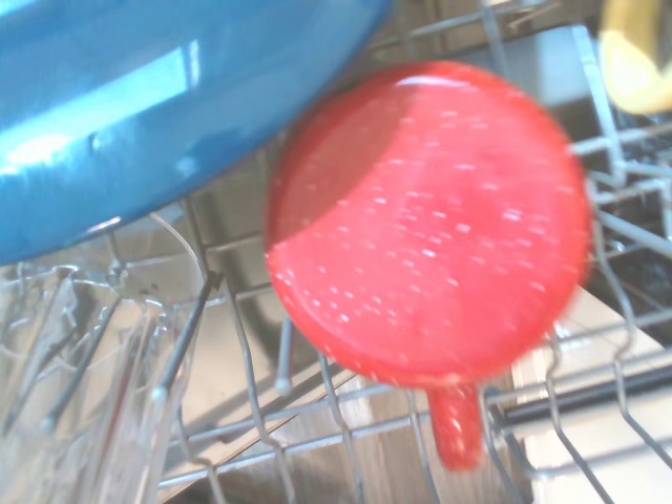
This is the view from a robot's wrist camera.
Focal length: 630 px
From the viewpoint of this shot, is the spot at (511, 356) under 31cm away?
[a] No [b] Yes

b

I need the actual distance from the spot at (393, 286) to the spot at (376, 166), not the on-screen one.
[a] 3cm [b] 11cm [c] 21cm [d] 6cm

a

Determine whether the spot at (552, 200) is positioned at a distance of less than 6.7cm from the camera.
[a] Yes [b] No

b

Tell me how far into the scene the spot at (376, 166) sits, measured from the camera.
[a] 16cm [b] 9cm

a

